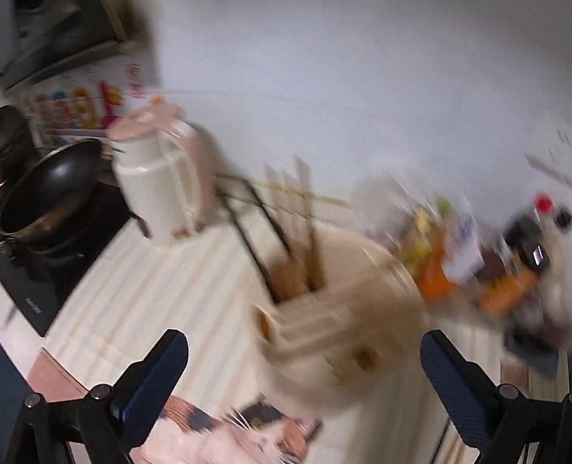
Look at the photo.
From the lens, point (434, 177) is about 399 mm away.
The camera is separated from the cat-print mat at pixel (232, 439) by 280 mm.
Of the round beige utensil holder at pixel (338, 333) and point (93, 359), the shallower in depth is the round beige utensil holder at pixel (338, 333).
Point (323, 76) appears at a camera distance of 358 mm.
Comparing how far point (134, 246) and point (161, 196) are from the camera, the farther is point (134, 246).
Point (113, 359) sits 342 mm from the camera.
